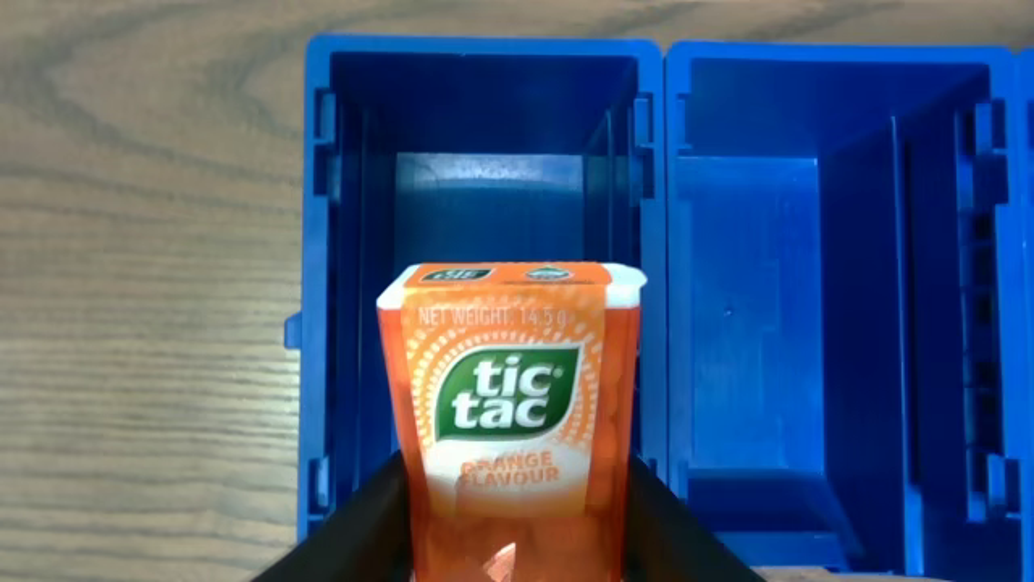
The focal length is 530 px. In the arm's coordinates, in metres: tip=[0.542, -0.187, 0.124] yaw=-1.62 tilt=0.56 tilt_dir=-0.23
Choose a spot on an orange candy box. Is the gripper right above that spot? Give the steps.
Orange candy box: pixel (517, 411)
Where the gripper would land: (507, 486)
Error right in the picture ≈ 0.000 m
Error up in the picture ≈ 0.016 m
Picture right, in the arm's axes = (cos(yaw), sin(yaw)) = (cos(-1.62), sin(-1.62)) = (-0.049, -0.999)
Picture up, in the arm's axes = (-sin(yaw), cos(yaw)) = (0.999, -0.049)
Move = error right × picture right + error up × picture up = 0.000 × (-0.049, -0.999) + 0.016 × (0.999, -0.049) = (0.016, -0.001) m
Target = tip + move = (0.542, -0.187) + (0.016, -0.001) = (0.558, -0.188) m
Distance to move = √(0.016² + (-0.001)²) = 0.016 m
Lined up (within 0.02 m)? 0.016 < 0.02, so yes
